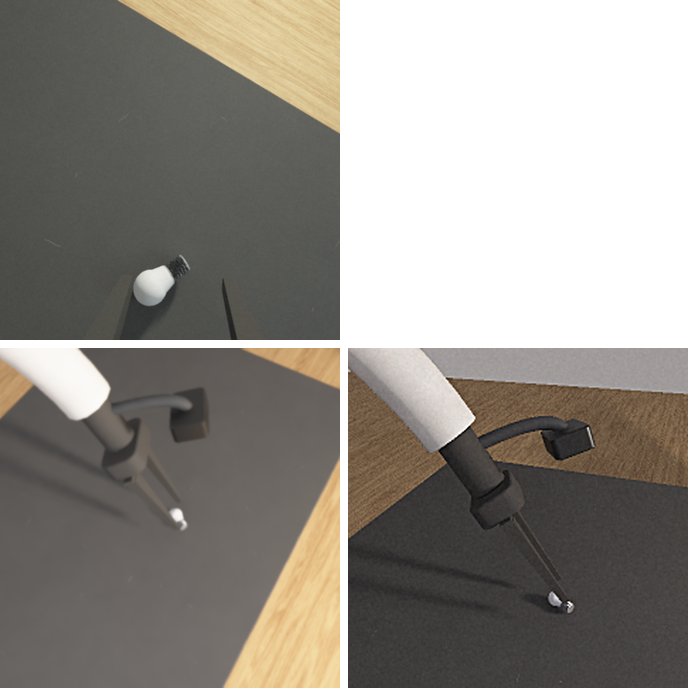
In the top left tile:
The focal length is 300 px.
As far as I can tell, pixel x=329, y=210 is eight inches from the camera.
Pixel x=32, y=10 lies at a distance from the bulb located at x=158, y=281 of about eight inches.
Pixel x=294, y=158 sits nine inches from the camera.
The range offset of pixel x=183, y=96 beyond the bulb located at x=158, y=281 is two inches.
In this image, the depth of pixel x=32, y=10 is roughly nine inches.
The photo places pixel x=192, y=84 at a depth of nine inches.
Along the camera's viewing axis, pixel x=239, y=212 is eight inches out.
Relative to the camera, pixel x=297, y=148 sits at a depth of nine inches.
